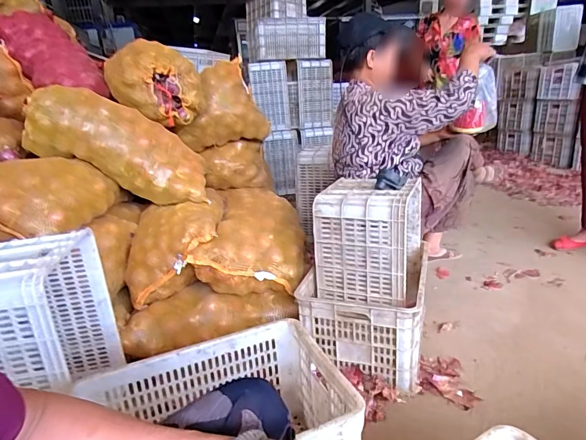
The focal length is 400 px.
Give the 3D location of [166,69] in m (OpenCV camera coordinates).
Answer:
(-0.486, -0.582, 1.528)

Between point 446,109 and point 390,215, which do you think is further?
point 446,109

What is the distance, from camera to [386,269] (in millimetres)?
1159

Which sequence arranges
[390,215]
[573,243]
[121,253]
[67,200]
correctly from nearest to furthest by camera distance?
[390,215]
[67,200]
[121,253]
[573,243]

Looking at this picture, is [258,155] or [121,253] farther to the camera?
[258,155]

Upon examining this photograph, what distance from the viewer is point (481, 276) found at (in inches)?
66.85

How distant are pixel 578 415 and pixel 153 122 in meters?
1.671

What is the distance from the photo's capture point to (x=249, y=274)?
127.3 centimetres

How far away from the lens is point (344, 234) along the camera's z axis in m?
1.186

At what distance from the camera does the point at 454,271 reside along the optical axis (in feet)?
5.780

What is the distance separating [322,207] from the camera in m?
1.194

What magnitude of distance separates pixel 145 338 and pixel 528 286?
1493mm

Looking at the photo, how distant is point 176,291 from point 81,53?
1236 mm

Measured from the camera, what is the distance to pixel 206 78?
1751mm

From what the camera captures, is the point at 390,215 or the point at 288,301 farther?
the point at 288,301

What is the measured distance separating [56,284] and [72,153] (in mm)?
560

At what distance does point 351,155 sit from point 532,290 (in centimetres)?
92.5

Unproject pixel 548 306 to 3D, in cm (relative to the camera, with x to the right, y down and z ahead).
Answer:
(95.1, 32.2, 147.2)

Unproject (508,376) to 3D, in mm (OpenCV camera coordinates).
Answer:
(627, 454, 1152)

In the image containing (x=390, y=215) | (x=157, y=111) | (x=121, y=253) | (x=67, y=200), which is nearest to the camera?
(x=390, y=215)

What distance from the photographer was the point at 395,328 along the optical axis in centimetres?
105.5

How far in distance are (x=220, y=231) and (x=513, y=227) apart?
1727 millimetres

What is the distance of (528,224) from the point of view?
224.8 cm
